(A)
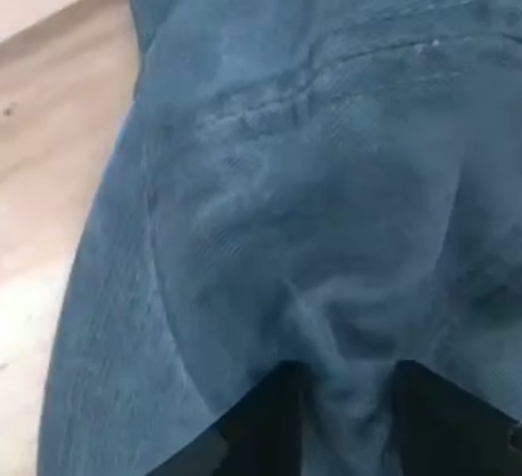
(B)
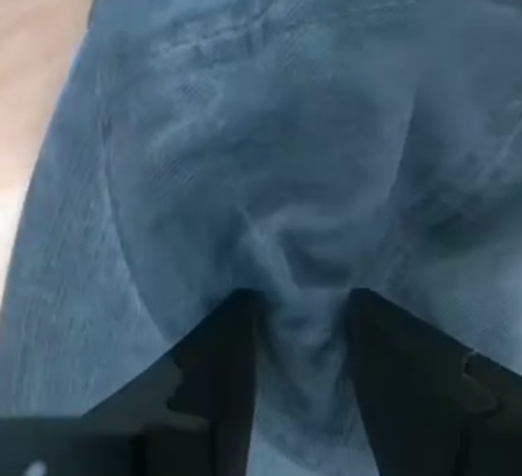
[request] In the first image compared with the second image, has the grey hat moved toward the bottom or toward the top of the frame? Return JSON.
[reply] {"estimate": "toward the bottom"}
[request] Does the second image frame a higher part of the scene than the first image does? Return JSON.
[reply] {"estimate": "no"}
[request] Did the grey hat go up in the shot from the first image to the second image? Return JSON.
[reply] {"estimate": "yes"}
